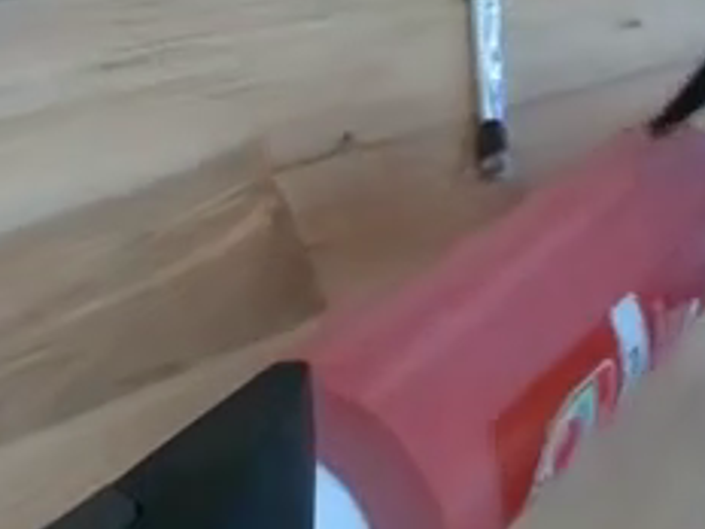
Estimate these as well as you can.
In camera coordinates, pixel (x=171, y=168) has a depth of 20.7 cm.
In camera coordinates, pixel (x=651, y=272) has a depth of 20.5 cm.
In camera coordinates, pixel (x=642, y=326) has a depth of 20.0 cm.
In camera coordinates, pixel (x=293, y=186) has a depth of 22.3 cm.
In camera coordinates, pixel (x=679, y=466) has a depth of 26.8 cm.
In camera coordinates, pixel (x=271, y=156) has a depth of 22.2 cm.
